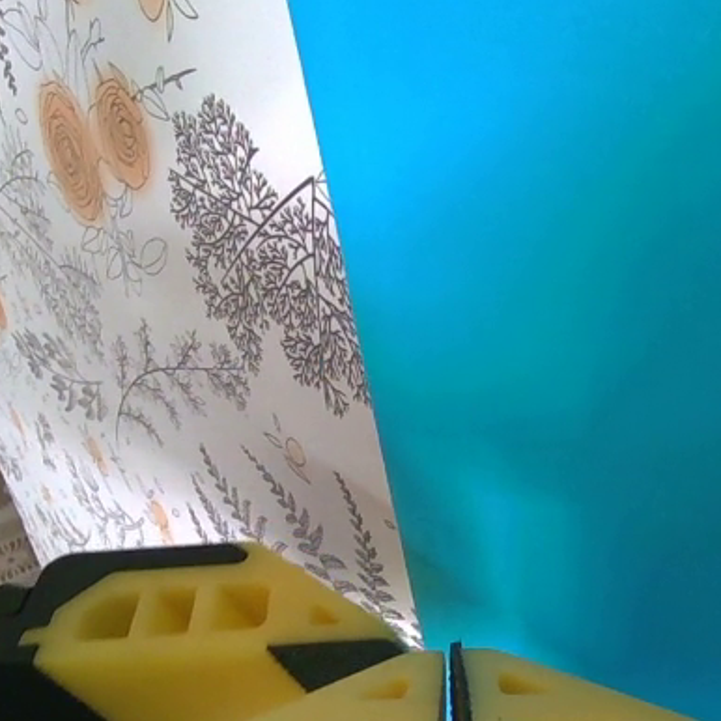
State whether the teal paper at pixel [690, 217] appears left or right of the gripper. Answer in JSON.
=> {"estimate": "right"}
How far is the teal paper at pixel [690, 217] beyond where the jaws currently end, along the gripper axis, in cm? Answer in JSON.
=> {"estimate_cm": 0.6}
